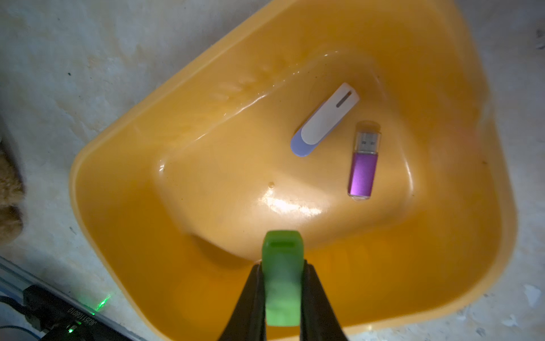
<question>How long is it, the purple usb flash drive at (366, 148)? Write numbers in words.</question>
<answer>Two inches.</answer>
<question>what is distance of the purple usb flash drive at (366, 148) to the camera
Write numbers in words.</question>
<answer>Six inches.</answer>
